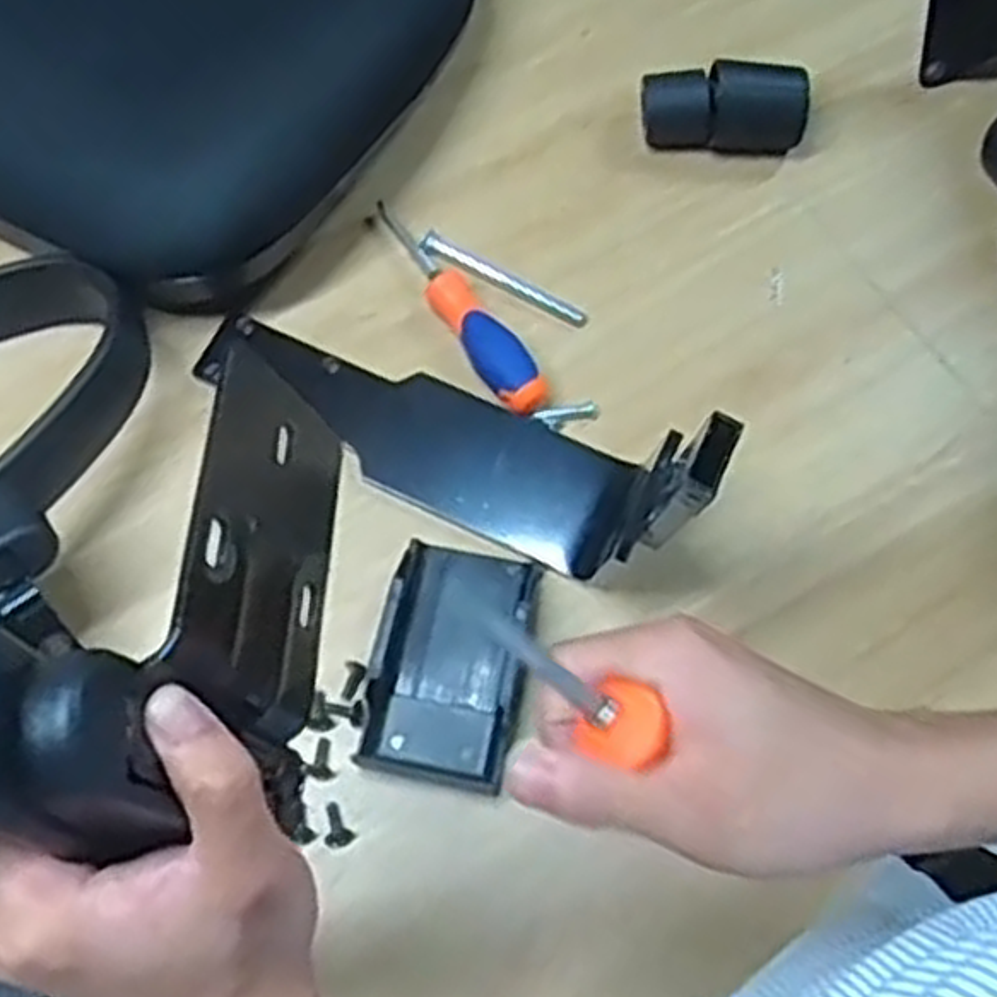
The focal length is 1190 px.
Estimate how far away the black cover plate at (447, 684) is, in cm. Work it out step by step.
Opposite edges: (471, 553), (425, 782)
True span across the view ≈ 12.7 cm
Span in pixels = sqrt((471 - 425)^2 + (782 - 553)^2) = 234 px
Depth = focal length * true span / span in pixels = 1190 * 12.7 / 234 = 64.6 cm
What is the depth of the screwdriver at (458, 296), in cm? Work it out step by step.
Opposite edges: (380, 200), (534, 414)
True span across the view ≈ 16.6 cm
Span in pixels = sqrt((534 - 380)^2 + (414 - 200)^2) = 264 px
Depth = focal length * true span / span in pixels = 1190 * 16.6 / 264 = 74.8 cm
